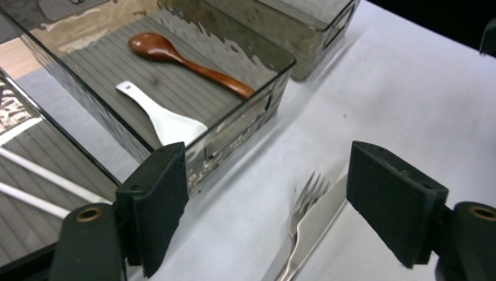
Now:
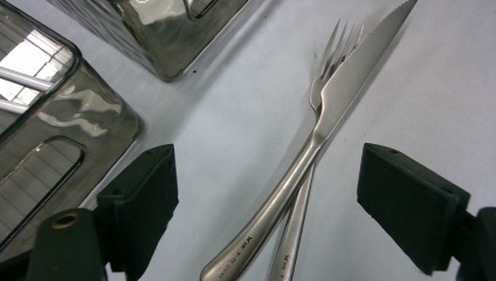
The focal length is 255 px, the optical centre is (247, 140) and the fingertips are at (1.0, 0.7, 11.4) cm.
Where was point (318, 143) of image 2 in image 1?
[292, 270]
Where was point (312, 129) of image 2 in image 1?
[288, 257]
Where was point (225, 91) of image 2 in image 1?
[222, 212]
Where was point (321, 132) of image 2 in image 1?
[294, 261]
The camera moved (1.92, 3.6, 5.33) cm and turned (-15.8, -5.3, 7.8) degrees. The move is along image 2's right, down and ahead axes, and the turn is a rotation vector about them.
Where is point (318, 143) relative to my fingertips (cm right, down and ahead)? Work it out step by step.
Same point in image 1: (292, 270)
Lens distortion: small
Without the rotation = (292, 270) rotated by (15.8, 5.3, -7.8) degrees = (323, 184)
Disparity in y = 184 − 143 = 41 px
Pixels from centre = 184 − 140 = 44 px
Depth = (focal length × move down − pixels from centre × move ahead) / disparity = (255 × 3.6 − 44 × 5.33) / 41 = (918 − 234.52) / 41 = 683.48 / 41 = 16.7 cm
Right of the camera = (x − centre x) × depth / focal length = (318 − 247) × 16.7 / 255 = 4.6 cm
Down from the camera = (y − centre y) × depth / focal length = (143 − 140) × 16.7 / 255 = 0.2 cm
From the fingertips = (right, down, depth) − fingertips = (4.6, 0.2, 16.7) − (1.0, 0.7, 11.4) = (3.6, -0.5, 5.3) cm
Between the fingers? no
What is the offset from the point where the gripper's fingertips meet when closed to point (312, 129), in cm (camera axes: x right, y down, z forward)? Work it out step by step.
Same point in image 1: (288, 257)
Lens distortion: small
Without the rotation = (288, 257) rotated by (15.8, 5.3, -7.8) degrees = (319, 174)
Disparity in y = 174 − 129 = 45 px
Pixels from centre = 174 − 140 = 34 px
Depth = (focal length × move down − pixels from centre × move ahead) / disparity = (255 × 3.6 − 34 × 5.33) / 45 = (918 − 181.22) / 45 = 736.78 / 45 = 16.4 cm
Right of the camera = (x − centre x) × depth / focal length = (312 − 247) × 16.4 / 255 = 4.2 cm
Down from the camera = (y − centre y) × depth / focal length = (129 − 140) × 16.4 / 255 = -0.7 cm
From the fingertips = (right, down, depth) − fingertips = (4.2, -0.7, 16.4) − (1.0, 0.7, 11.4) = (3.2, -1.4, 5.0) cm
Between the fingers? no
